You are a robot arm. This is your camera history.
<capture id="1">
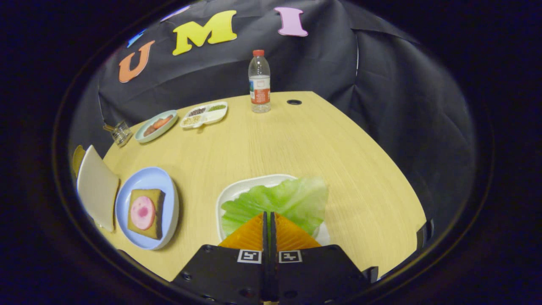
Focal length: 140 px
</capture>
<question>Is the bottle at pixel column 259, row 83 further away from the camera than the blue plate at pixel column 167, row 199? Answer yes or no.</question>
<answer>Yes.</answer>
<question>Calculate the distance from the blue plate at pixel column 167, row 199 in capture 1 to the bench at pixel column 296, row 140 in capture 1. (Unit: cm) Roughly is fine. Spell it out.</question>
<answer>Thirty-one centimetres.</answer>
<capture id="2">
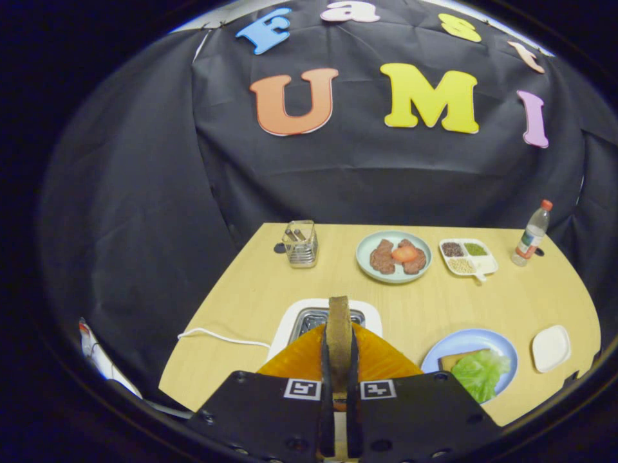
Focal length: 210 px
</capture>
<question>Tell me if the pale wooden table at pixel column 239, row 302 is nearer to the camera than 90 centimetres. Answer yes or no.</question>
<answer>Yes.</answer>
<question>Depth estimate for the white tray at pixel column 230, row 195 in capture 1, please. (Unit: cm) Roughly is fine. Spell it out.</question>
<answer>Twenty centimetres.</answer>
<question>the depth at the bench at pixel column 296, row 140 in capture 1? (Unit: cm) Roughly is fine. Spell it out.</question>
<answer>Thirty-two centimetres.</answer>
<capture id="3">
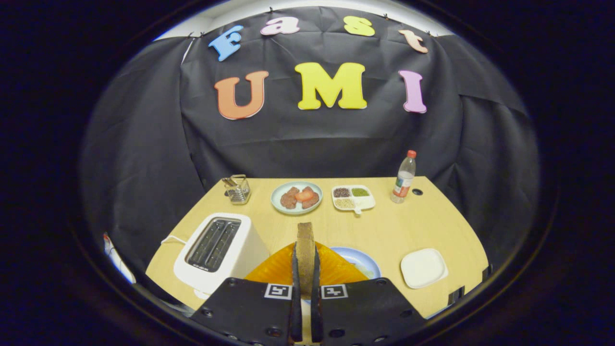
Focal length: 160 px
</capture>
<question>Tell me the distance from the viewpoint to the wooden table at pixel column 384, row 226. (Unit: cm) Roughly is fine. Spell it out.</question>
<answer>Forty-four centimetres.</answer>
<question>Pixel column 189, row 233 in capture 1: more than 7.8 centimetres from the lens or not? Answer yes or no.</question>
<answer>Yes.</answer>
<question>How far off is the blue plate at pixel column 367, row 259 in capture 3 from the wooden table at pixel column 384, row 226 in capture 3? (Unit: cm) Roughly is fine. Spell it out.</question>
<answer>Eighteen centimetres.</answer>
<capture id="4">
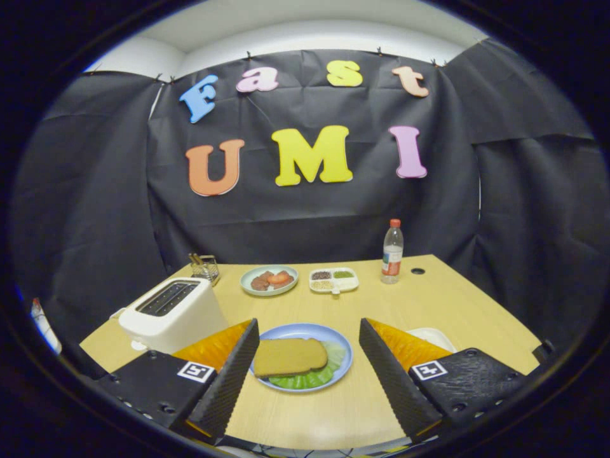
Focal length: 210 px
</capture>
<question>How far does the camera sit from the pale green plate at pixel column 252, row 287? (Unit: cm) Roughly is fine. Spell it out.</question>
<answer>Sixty-three centimetres.</answer>
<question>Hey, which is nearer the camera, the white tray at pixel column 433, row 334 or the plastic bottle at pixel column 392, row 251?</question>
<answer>The white tray.</answer>
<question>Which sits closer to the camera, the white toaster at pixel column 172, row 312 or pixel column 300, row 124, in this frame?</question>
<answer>The white toaster at pixel column 172, row 312.</answer>
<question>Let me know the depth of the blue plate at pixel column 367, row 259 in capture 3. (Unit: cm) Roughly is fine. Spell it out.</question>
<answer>Thirty centimetres.</answer>
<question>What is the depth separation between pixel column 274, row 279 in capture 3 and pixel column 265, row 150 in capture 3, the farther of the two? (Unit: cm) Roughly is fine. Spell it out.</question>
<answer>Seventy-four centimetres.</answer>
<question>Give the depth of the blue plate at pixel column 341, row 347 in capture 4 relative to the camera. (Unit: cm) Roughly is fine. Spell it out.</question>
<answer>Thirty-three centimetres.</answer>
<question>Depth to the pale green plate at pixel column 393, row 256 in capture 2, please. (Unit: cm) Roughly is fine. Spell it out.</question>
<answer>Fifty centimetres.</answer>
